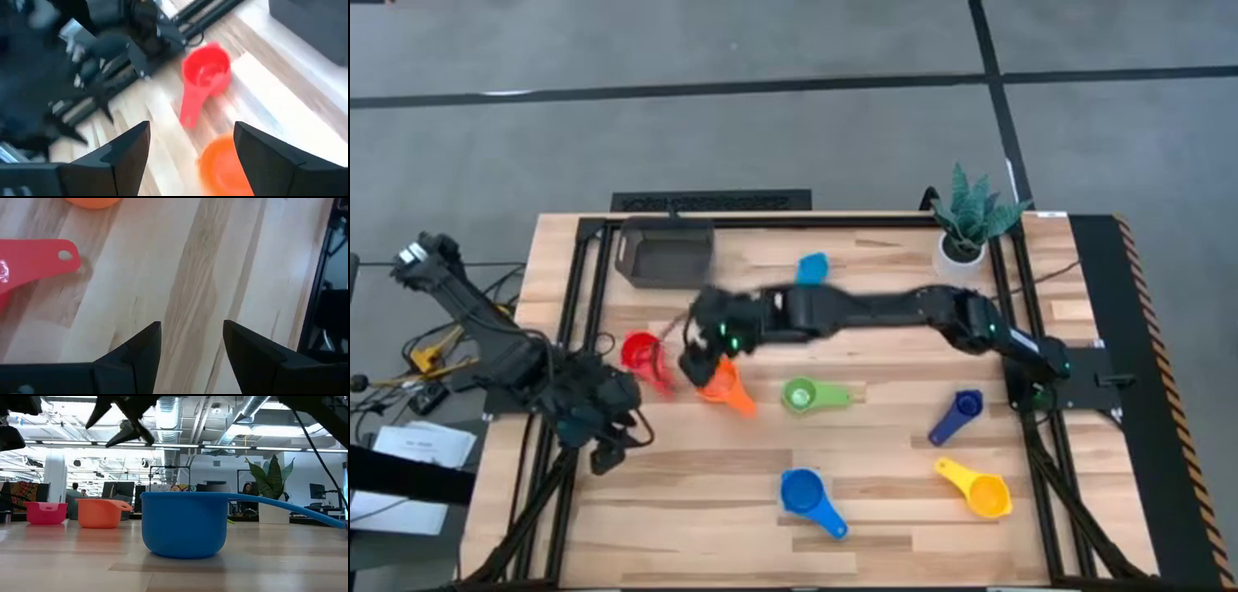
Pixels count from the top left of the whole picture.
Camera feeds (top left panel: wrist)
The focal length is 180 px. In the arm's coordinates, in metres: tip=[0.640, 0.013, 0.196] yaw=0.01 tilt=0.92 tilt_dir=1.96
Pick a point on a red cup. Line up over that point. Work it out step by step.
Red cup: pixel (205, 68)
Spot straight below the gripper: (235, 163)
Error right in the picture ≈ -0.028 m
Error up in the picture ≈ 0.169 m
Picture right, in the arm's axes = (cos(yaw), sin(yaw)) = (cos(0.01), sin(0.01)) = (1.000, 0.010)
Picture up, in the arm's axes = (-sin(yaw), cos(yaw)) = (-0.010, 1.000)
Move = error right × picture right + error up × picture up = -0.028 × (1.000, 0.010) + 0.169 × (-0.010, 1.000) = (-0.030, 0.169) m
Target = tip + move = (0.640, 0.013) + (-0.030, 0.169) = (0.610, 0.182) m
Length of the move = √((-0.030)² + 0.169²) = 0.172 m
Lined up before the move (within 0.02 m)? 0.172 ≥ 0.02, so no
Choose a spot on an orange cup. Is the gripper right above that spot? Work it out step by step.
Orange cup: pixel (223, 163)
Spot straight below the gripper: (235, 163)
Error right in the picture ≈ -0.018 m
Error up in the picture ≈ 0.001 m
Picture right, in the arm's axes = (cos(yaw), sin(yaw)) = (cos(0.01), sin(0.01)) = (1.000, 0.010)
Picture up, in the arm's axes = (-sin(yaw), cos(yaw)) = (-0.010, 1.000)
Move = error right × picture right + error up × picture up = -0.018 × (1.000, 0.010) + 0.001 × (-0.010, 1.000) = (-0.018, 0.001) m
Target = tip + move = (0.640, 0.013) + (-0.018, 0.001) = (0.622, 0.014) m
Length of the move = √((-0.018)² + 0.001²) = 0.018 m
Lined up (within 0.02 m)? 0.018 < 0.02, so yes
